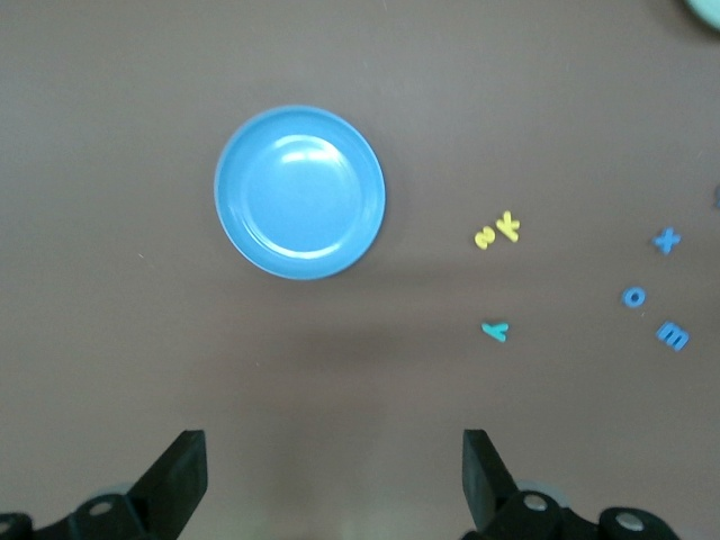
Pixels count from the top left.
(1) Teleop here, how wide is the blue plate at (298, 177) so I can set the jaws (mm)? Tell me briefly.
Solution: My estimate is 196 mm.
